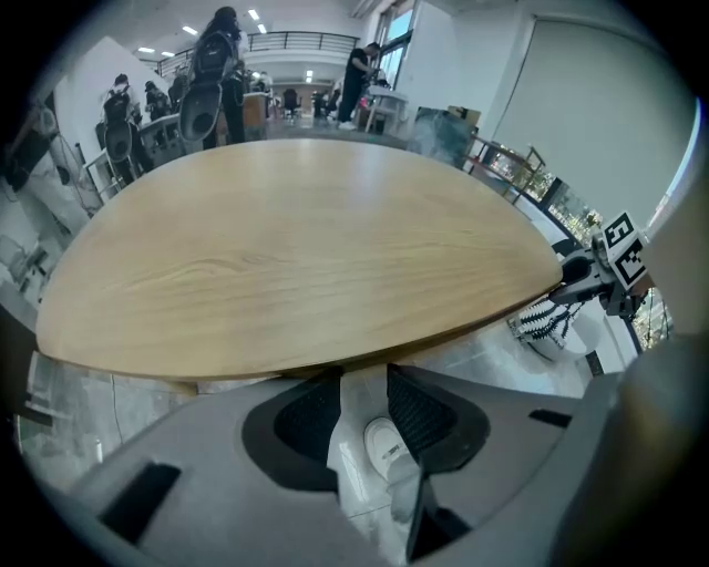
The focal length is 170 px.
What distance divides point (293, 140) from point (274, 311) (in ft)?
1.433

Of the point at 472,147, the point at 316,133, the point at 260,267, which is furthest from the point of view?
the point at 316,133

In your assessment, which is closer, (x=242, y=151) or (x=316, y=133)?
(x=242, y=151)

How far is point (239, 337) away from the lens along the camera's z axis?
6.1 centimetres

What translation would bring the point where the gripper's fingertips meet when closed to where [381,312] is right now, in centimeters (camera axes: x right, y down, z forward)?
(0.2, -3.9, -3.0)

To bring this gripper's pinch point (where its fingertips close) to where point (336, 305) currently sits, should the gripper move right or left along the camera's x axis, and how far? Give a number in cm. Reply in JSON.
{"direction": "left", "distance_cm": 2.0}

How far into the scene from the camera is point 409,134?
6.743 feet

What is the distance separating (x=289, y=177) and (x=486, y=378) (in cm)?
79.5

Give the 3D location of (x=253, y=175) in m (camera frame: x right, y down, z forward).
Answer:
(-0.127, -0.127, 0.157)

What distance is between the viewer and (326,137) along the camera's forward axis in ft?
5.502

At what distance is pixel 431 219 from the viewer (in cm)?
14.8

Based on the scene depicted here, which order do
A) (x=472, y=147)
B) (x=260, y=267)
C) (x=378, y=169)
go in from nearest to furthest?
(x=260, y=267) < (x=378, y=169) < (x=472, y=147)

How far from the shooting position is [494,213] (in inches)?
8.61

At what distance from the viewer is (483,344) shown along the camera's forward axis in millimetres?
573

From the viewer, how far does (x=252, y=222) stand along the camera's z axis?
0.106 m

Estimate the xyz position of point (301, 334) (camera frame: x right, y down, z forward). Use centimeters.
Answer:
(-2.5, 2.2, 6.7)

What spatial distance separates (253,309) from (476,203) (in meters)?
0.315

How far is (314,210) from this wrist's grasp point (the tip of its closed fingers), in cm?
12.1

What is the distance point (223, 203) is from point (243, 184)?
0.041m

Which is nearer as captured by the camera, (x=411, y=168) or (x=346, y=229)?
(x=346, y=229)

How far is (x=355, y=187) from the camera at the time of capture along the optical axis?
0.162 metres

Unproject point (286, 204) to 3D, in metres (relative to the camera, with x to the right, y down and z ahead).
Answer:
(-0.062, -0.066, 0.125)

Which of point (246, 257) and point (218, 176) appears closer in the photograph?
point (246, 257)

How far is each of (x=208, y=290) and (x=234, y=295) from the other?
0.65 inches

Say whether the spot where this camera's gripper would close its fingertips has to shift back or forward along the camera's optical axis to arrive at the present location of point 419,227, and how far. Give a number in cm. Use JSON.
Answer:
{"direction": "forward", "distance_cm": 2.4}

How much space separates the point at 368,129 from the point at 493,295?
3043 mm

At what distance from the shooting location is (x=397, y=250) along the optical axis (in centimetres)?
11.0
